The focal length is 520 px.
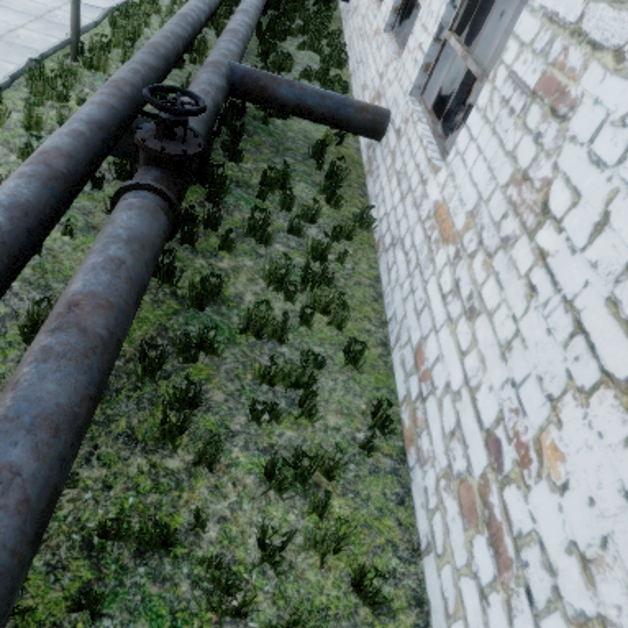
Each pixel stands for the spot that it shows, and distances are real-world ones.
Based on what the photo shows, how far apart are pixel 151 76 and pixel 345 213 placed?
12.1 feet

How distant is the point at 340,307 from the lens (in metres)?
6.34

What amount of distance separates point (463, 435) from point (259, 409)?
193 cm

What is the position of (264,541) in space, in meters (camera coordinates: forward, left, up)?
(4.05, 0.40, -1.76)

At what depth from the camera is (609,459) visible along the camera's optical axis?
2962 mm

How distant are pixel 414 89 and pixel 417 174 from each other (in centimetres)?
222

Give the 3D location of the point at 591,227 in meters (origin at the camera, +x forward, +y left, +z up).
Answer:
(3.58, -1.79, 0.57)

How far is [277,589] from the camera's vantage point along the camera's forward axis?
3.99 metres

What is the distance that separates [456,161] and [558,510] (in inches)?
159

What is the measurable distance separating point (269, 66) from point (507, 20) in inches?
255

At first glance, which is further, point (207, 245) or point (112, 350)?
point (207, 245)

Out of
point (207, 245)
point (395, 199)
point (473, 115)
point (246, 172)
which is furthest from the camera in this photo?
point (246, 172)

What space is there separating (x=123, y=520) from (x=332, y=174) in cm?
661

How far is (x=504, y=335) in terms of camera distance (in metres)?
4.24

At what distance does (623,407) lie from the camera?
295 cm

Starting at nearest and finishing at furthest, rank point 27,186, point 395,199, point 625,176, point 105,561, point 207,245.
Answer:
point 625,176, point 105,561, point 27,186, point 207,245, point 395,199

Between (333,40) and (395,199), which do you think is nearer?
(395,199)

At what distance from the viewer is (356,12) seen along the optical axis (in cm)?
1737

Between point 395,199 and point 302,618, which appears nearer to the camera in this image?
point 302,618

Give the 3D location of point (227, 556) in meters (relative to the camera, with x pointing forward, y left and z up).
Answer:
(4.04, 0.69, -1.88)

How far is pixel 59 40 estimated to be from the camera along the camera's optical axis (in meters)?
10.4

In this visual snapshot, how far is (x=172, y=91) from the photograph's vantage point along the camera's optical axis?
555cm

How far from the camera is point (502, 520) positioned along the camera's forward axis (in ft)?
12.1
